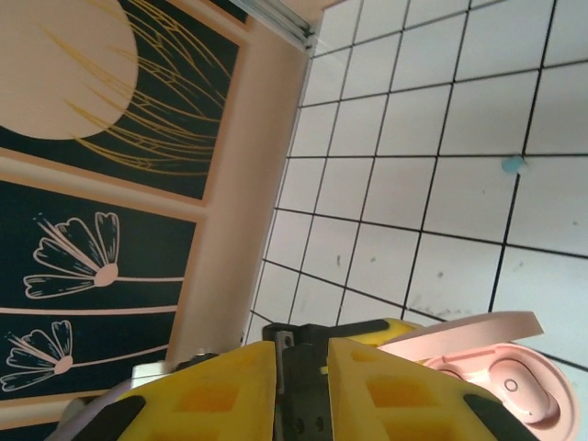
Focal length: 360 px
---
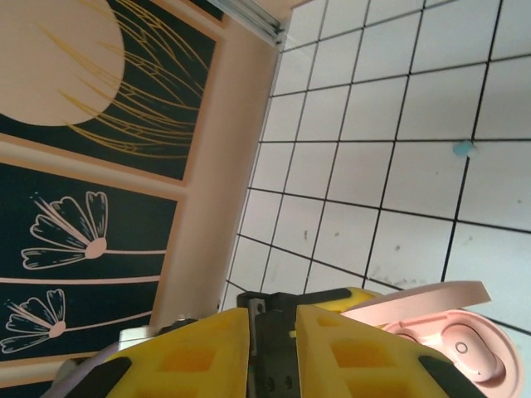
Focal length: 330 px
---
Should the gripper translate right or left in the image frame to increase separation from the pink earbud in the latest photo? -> Left
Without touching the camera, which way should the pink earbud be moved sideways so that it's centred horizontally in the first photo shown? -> Left
